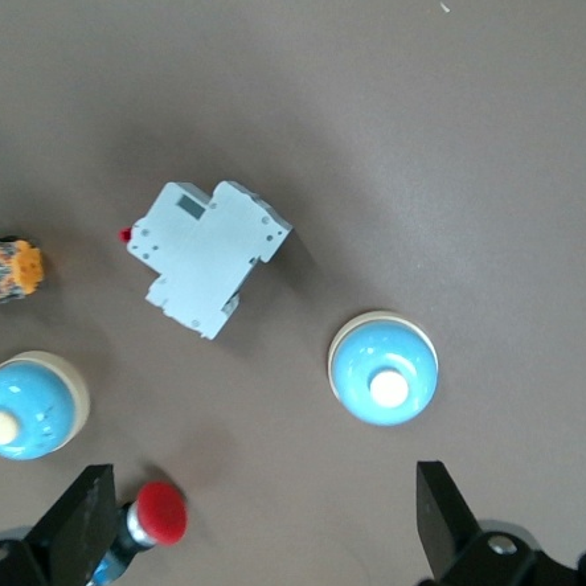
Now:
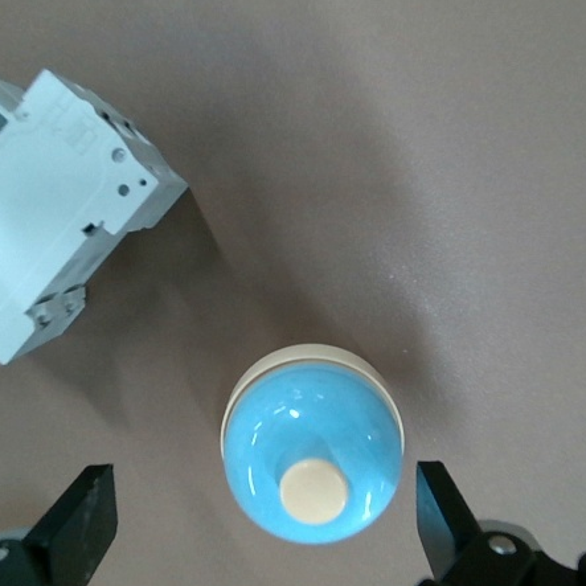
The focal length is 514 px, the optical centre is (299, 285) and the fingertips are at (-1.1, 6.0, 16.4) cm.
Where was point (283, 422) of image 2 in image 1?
[367, 354]
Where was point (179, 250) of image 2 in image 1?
[290, 264]
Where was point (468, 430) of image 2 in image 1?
[477, 353]
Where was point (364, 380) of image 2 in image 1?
[409, 328]
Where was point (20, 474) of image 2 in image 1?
[206, 409]
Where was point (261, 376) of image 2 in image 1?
[350, 332]
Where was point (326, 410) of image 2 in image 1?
[389, 346]
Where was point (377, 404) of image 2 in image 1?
[418, 341]
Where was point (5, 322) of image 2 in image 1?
[211, 316]
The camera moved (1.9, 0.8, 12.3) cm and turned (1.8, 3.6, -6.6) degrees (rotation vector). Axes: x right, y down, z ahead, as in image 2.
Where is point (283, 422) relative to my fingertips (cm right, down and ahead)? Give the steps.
Match in image 1: (367, 354)
Lens distortion: small
Corrected for the turn = (367, 354) rotated by (-1.8, -3.6, 6.6) degrees = (325, 376)
Parallax in y = 376 − 422 = -46 px
Pixels from centre = 376 − 285 = 91 px
Depth = (focal length × move down − pixels from centre × move ahead) ÷ parallax = (514 × 0.8 − 91 × 12.3) ÷ (-46) = (411.2 − 1119.3) ÷ (-46) = -708.1 ÷ (-46) = 15.4 cm
Right of the camera = (x − centre x) × depth ÷ focal length = (283 − 299) × 15.4 ÷ 514 = -0.5 cm
Down from the camera = (y − centre y) × depth ÷ focal length = (422 − 285) × 15.4 ÷ 514 = 4.1 cm
From the fingertips = (right, down, depth) − fingertips = (-0.5, 4.1, 15.4) − (-1.1, 6.0, 16.4) = (0.6, -1.9, -1.0) cm
Between the fingers? no
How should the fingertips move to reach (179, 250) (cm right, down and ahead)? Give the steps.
Match in image 1: (290, 264)
Lens distortion: small
Corrected for the turn = (290, 264) rotated by (-1.8, -3.6, 6.6) degrees = (259, 277)
Parallax in x = 259 − 179 = 80 px
Pixels from centre = 259 − 299 = -40 px
Depth = (focal length × move right − pixels from centre × move ahead) ÷ parallax = (514 × 1.9 − (-40) × 12.3) ÷ 80 = (976.6 − (-492)) ÷ 80 = 1468.6 ÷ 80 = 18.4 cm
Right of the camera = (x − centre x) × depth ÷ focal length = (179 − 299) × 18.4 ÷ 514 = -4.3 cm
Down from the camera = (y − centre y) × depth ÷ focal length = (250 − 285) × 18.4 ÷ 514 = -1.3 cm
From the fingertips = (right, down, depth) − fingertips = (-4.3, -1.3, 18.4) − (-1.1, 6.0, 16.4) = (-3.2, -7.3, 2.0) cm
Between the fingers? no
